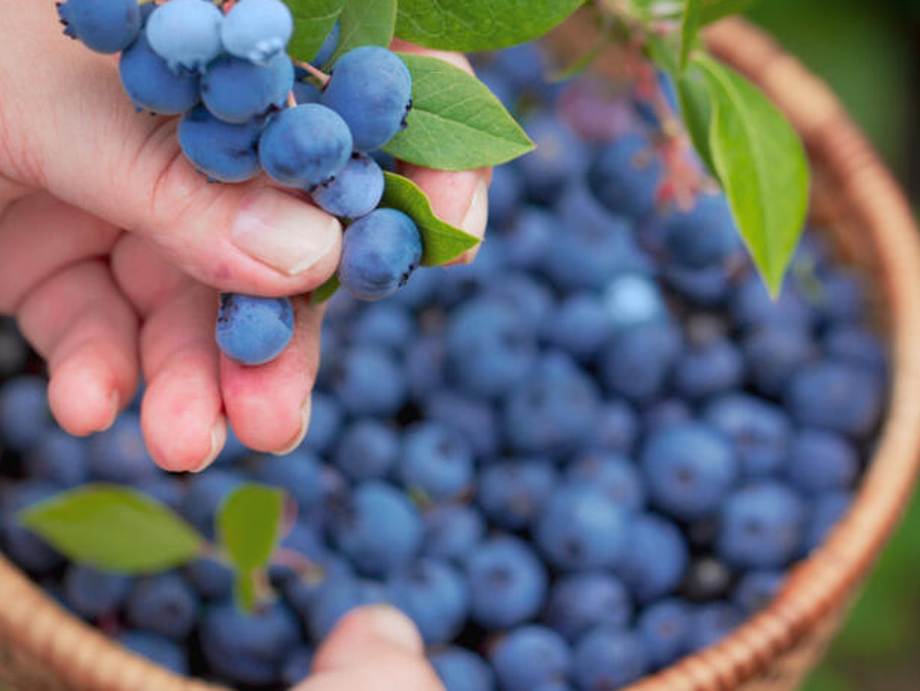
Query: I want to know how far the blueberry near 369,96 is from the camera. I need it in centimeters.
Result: Approximately 23.5 cm.
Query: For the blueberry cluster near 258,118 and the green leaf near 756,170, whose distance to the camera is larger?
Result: The green leaf.
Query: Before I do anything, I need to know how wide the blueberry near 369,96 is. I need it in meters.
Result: Approximately 0.013 m.
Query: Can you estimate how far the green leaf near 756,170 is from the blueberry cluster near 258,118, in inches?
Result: Approximately 3.7 in.
